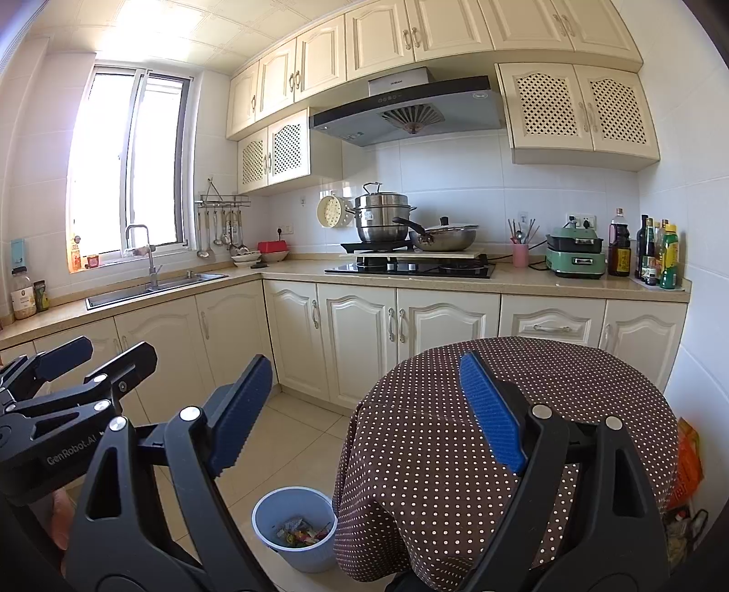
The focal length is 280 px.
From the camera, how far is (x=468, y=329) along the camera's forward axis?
970mm

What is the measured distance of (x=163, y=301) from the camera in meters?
0.994

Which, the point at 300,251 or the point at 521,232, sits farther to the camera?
the point at 300,251

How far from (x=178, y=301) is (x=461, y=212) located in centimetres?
148.4

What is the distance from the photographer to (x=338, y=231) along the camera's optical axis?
1.876 m

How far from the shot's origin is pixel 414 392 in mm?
453

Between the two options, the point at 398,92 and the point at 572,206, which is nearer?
the point at 398,92

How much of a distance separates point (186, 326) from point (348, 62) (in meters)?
1.538

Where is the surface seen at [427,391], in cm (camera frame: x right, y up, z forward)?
(10.6, -19.1, 44.8)

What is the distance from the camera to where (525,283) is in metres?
0.850

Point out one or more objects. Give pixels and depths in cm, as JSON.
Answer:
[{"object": "dotted tabletop", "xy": [571, 378], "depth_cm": 40.0}]

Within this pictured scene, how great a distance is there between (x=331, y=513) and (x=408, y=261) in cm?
105.8

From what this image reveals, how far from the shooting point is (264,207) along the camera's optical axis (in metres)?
2.143

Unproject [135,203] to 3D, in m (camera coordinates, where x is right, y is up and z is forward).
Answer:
(-1.526, 0.512, 1.338)

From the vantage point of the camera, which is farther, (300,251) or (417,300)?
(300,251)

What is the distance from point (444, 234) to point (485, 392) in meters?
1.107

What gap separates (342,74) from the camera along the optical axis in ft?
3.830

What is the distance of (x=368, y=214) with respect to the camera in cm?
134.2
